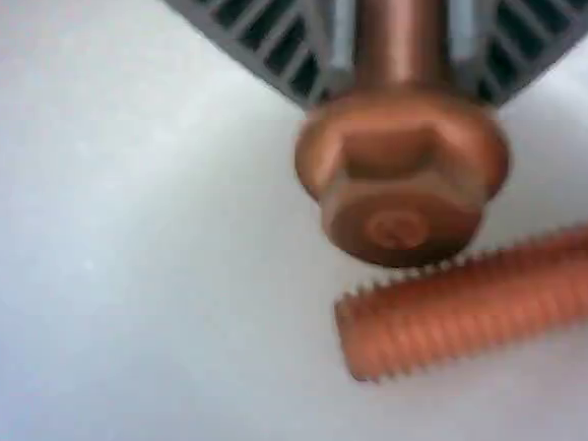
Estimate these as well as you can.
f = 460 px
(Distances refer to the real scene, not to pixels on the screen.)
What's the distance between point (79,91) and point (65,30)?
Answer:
1.4 cm
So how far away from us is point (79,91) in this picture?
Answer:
10.9 cm
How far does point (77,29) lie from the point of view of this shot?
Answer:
10.3 cm
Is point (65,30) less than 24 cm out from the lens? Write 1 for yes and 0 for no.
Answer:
1
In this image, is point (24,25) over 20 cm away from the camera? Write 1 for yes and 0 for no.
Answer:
0
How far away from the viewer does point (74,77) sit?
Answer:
10.8 cm
